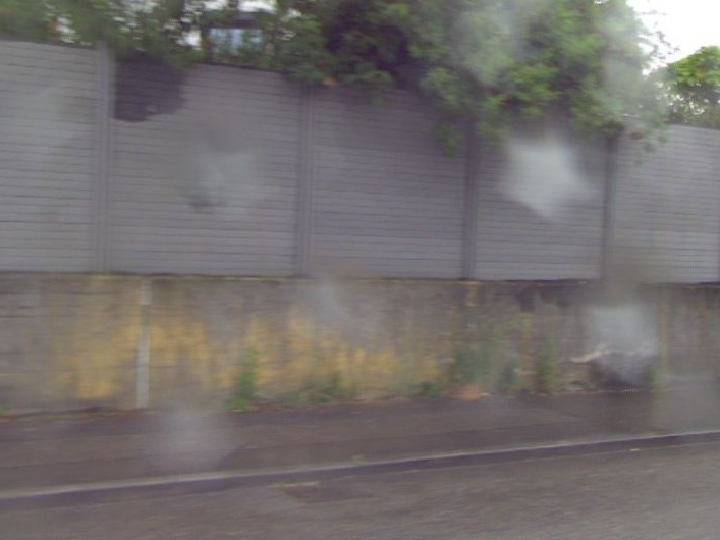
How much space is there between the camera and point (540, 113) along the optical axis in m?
10.7

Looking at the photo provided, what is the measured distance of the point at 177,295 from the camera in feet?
27.8

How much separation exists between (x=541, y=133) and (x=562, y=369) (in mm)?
2407

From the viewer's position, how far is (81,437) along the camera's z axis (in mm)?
7919

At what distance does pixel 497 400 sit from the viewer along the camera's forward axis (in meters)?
9.73

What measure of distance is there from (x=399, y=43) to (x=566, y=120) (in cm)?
177

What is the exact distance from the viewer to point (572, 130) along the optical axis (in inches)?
374

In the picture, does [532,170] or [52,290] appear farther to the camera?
[532,170]

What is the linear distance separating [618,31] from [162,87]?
16.1 ft

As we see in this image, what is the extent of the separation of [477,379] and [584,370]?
1.50 m

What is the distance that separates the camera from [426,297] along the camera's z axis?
985 centimetres

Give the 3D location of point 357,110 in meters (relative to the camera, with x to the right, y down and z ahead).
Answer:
(-0.03, -1.45, 9.46)

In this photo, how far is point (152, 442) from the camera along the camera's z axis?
8.30m

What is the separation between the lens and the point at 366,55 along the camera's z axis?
9.71 meters

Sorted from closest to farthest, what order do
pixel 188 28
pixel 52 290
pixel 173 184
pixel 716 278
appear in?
pixel 52 290
pixel 173 184
pixel 188 28
pixel 716 278

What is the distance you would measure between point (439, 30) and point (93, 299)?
414 cm

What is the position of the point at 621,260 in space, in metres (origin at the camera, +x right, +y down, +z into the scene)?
(2.93, -0.11, 11.36)

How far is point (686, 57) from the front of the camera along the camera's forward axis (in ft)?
39.6

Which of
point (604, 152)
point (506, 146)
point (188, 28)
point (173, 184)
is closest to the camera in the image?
point (173, 184)

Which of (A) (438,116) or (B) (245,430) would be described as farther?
(A) (438,116)

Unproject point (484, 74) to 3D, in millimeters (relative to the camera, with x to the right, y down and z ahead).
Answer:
(1111, -1690, 9051)

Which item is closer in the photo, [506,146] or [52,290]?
[52,290]

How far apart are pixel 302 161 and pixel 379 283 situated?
1346 mm
